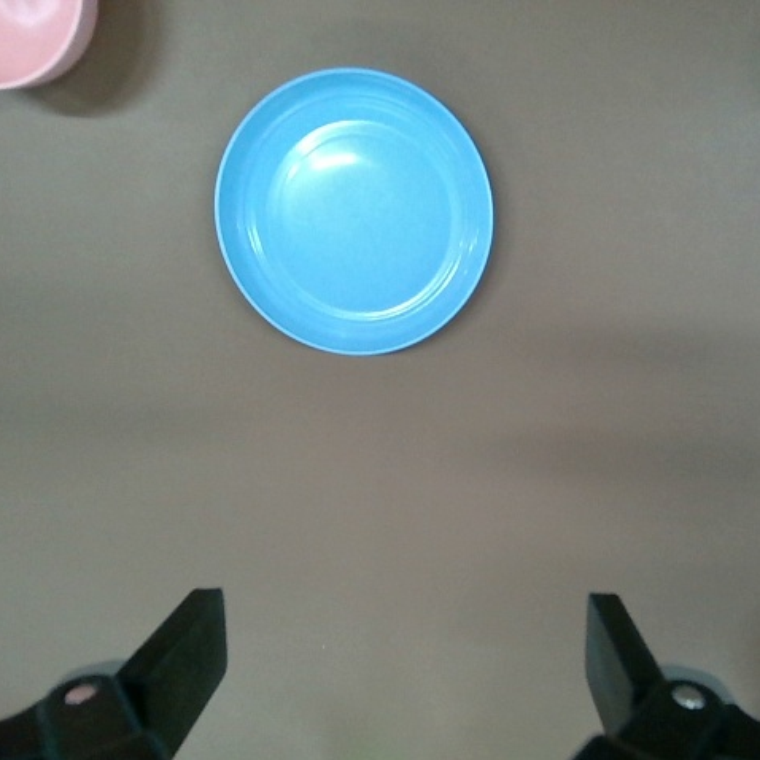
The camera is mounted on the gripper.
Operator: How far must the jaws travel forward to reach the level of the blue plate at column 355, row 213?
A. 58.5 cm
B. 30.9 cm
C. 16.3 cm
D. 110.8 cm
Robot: B
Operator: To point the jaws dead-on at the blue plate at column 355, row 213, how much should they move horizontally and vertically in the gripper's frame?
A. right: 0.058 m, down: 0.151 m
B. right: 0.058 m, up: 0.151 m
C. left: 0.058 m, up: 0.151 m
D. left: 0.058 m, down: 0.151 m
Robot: C
